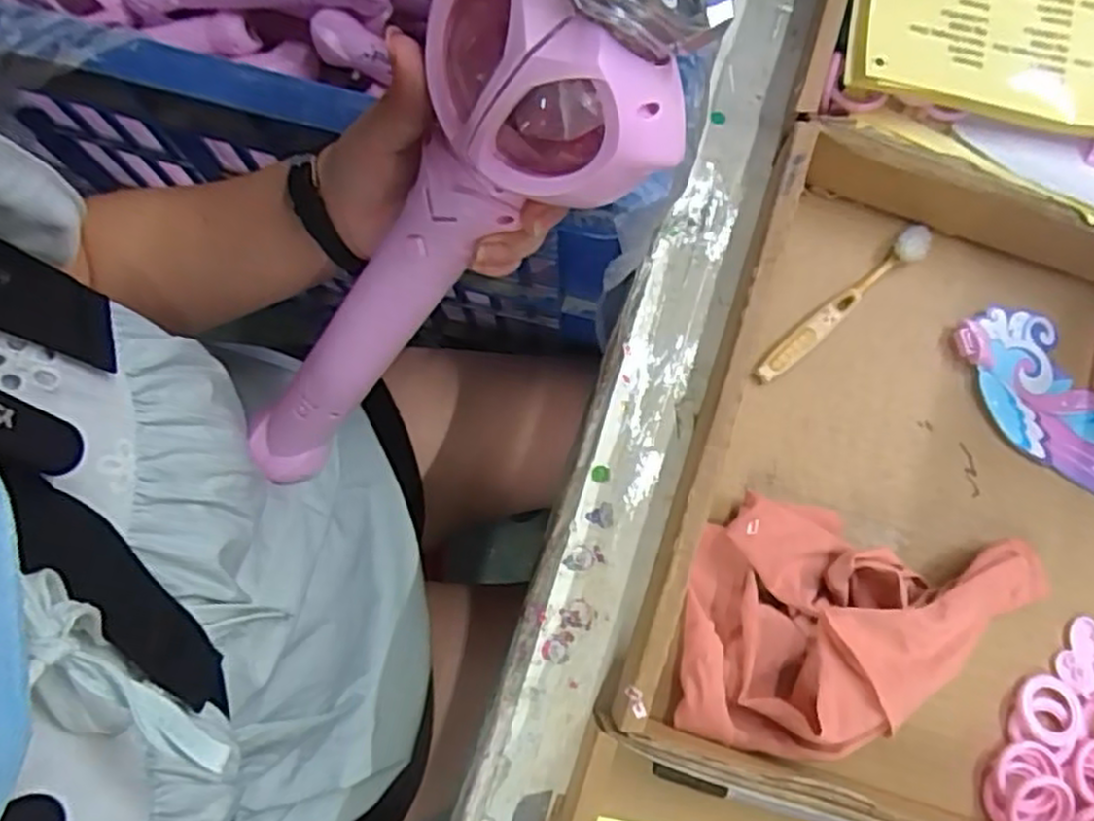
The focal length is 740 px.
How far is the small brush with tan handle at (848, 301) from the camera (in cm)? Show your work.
Endpoints: (756, 383), (929, 231)
True size ≈ 13.8 cm
Apparent size = √((929 - 756)² + (383 - 231)²) = 230 px
Distance = focal length × true size / apparent size = 740 × 13.8 / 230 = 44.4 cm
